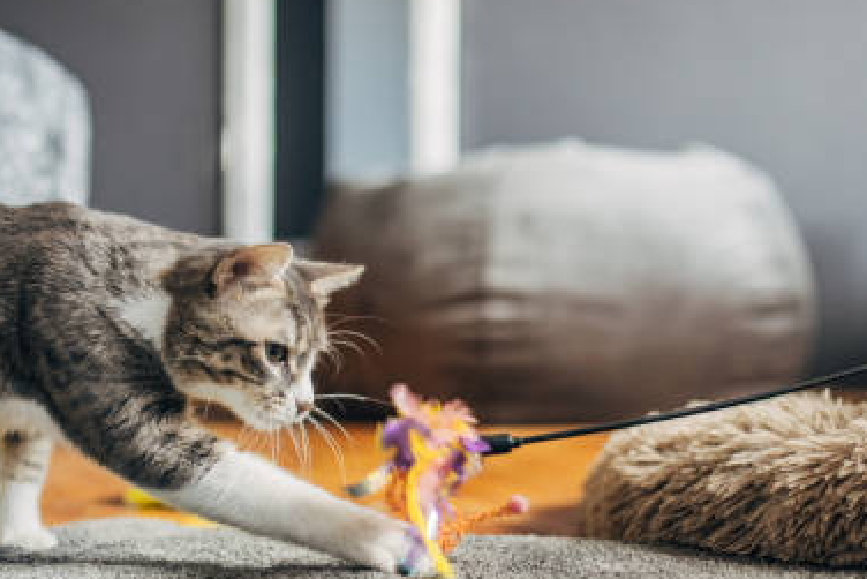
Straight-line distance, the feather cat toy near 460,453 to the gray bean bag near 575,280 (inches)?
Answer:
43.6 in
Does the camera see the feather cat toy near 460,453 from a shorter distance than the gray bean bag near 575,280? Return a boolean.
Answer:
true
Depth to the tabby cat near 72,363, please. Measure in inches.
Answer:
37.5 in
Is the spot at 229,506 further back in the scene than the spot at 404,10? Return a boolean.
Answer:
false
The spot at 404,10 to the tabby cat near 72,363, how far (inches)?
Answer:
77.5 in
